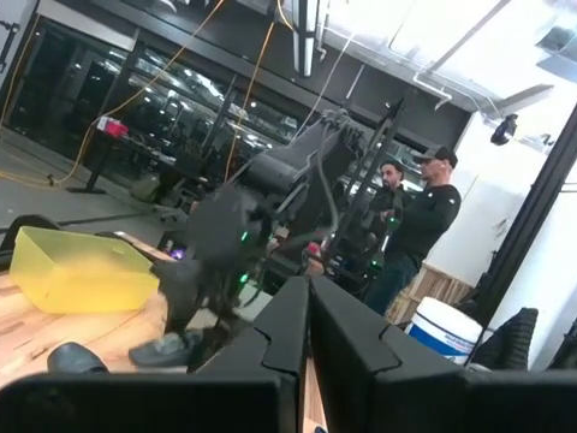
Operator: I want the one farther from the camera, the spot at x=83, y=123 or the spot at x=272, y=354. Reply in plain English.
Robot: My answer is the spot at x=83, y=123.
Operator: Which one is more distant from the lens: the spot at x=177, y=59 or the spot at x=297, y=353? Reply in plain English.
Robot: The spot at x=177, y=59 is more distant.
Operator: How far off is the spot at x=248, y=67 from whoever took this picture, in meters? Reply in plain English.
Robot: Approximately 4.62 m.
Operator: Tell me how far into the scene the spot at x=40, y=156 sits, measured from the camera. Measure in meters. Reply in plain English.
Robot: Roughly 4.64 m.
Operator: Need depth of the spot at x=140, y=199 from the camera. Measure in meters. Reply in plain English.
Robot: It's about 4.66 m away.
